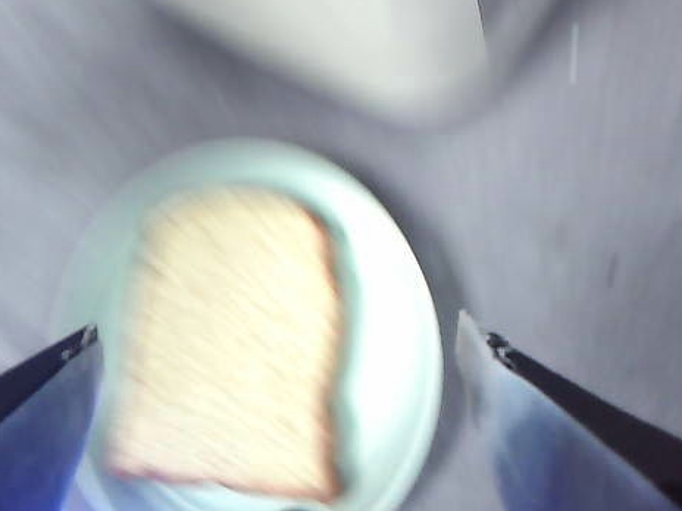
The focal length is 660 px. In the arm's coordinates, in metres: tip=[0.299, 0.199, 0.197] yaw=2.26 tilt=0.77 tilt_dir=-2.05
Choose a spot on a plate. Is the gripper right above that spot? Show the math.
Plate: pixel (393, 341)
Spot straight below the gripper: (435, 413)
Error right in the picture: about -0.017 m
Error up in the picture: about 0.032 m
Picture right, in the arm's axes = (cos(yaw), sin(yaw)) = (cos(2.26), sin(2.26)) = (-0.636, 0.772)
Picture up, in the arm's axes = (-sin(yaw), cos(yaw)) = (-0.772, -0.636)
Move = error right * picture right + error up * picture up = -0.017 * (-0.636, 0.772) + 0.032 * (-0.772, -0.636) = (-0.014, -0.033) m
Target = tip + move = (0.299, 0.199) + (-0.014, -0.033) = (0.285, 0.166) m
Distance to move = sqrt((-0.014)^2 + (-0.033)^2) = 0.036 m
Lined up (within 0.02 m)? 0.036 >= 0.02, so no
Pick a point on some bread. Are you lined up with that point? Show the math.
Bread: pixel (193, 313)
Spot straight below the gripper: (435, 413)
Error right in the picture: about -0.119 m
Error up in the picture: about 0.049 m
Picture right, in the arm's axes = (cos(yaw), sin(yaw)) = (cos(2.26), sin(2.26)) = (-0.636, 0.772)
Picture up, in the arm's axes = (-sin(yaw), cos(yaw)) = (-0.772, -0.636)
Move = error right * picture right + error up * picture up = -0.119 * (-0.636, 0.772) + 0.049 * (-0.772, -0.636) = (0.038, -0.123) m
Target = tip + move = (0.299, 0.199) + (0.038, -0.123) = (0.337, 0.076) m
Distance to move = sqrt(0.038^2 + (-0.123)^2) = 0.129 m
Lined up (within 0.02 m)? 0.129 >= 0.02, so no
